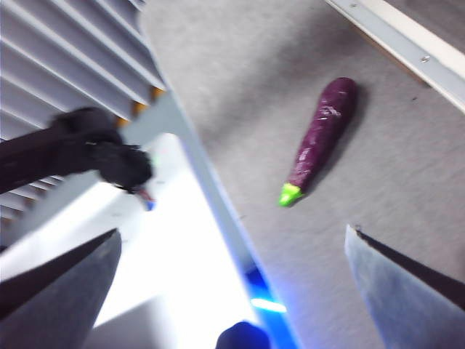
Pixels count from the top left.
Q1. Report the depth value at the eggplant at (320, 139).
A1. 37.9 centimeters

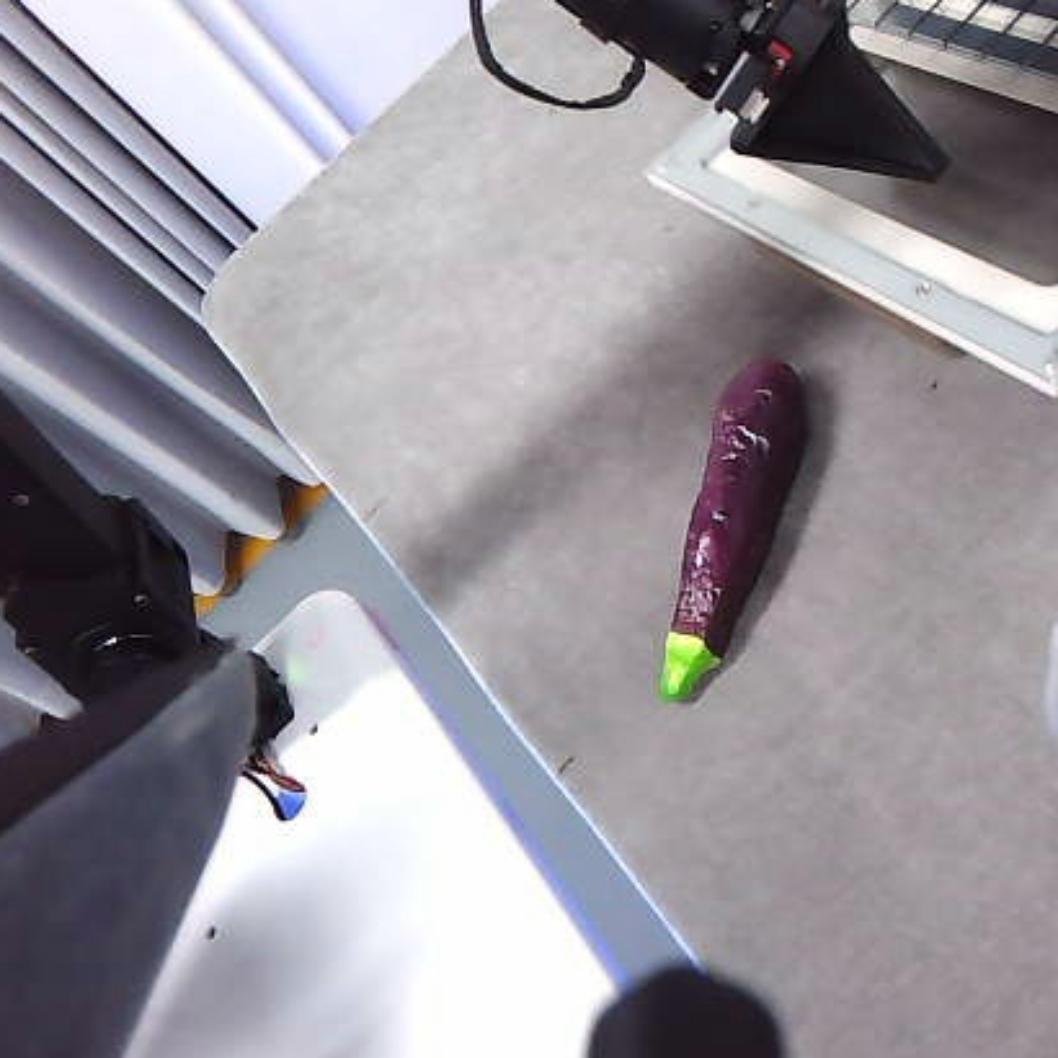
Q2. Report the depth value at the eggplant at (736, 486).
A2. 53.4 centimeters

